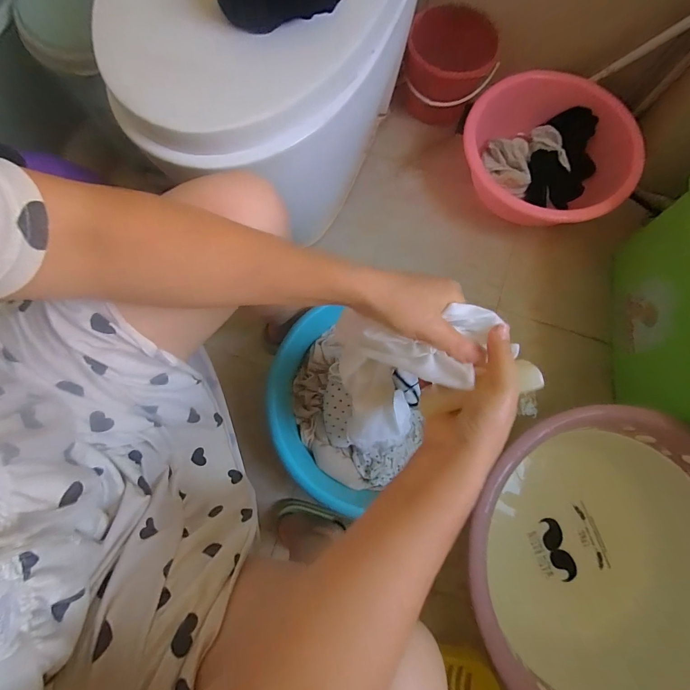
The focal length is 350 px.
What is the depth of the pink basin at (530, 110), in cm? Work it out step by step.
Opposite edges: (463, 148), (644, 148)
Physical size ≈ 42.1 cm
Apparent size = 644 - 463 = 181 px
Depth = focal length · physical size / apparent size = 350 · 42.1 / 181 = 81.4 cm
